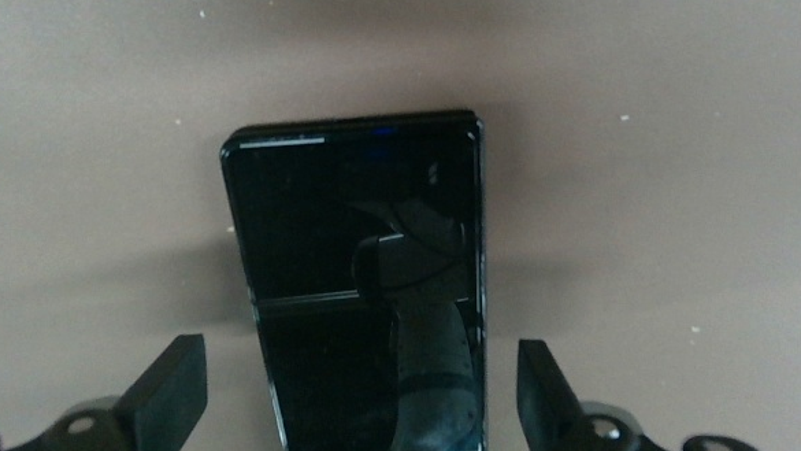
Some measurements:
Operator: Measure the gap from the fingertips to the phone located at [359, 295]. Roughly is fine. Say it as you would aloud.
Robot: Two centimetres
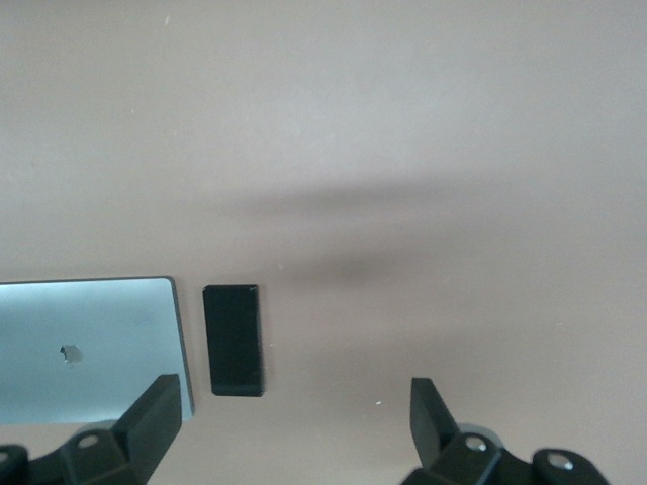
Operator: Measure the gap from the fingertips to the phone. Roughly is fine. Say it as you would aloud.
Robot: Thirty-eight centimetres
